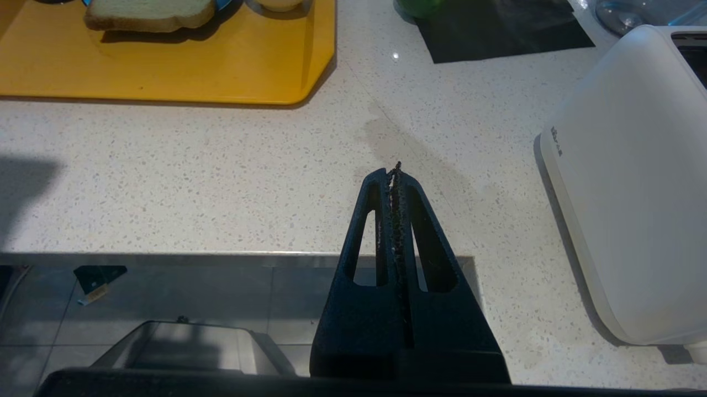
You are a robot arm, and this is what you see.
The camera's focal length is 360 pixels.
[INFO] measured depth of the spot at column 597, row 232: 12 in
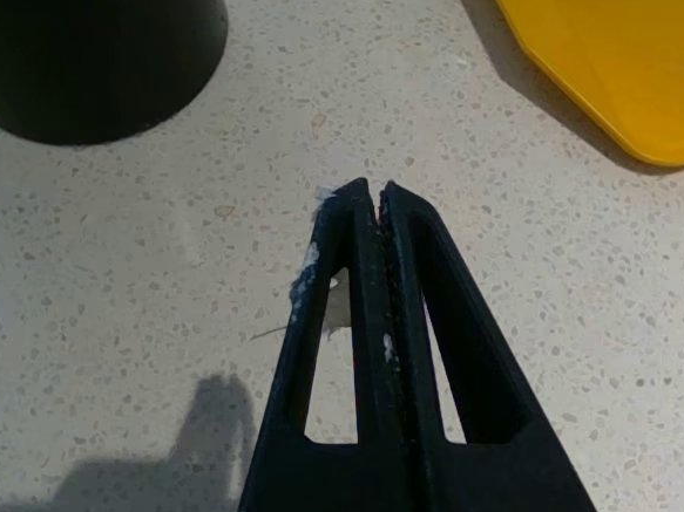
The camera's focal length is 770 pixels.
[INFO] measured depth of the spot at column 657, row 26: 15 in
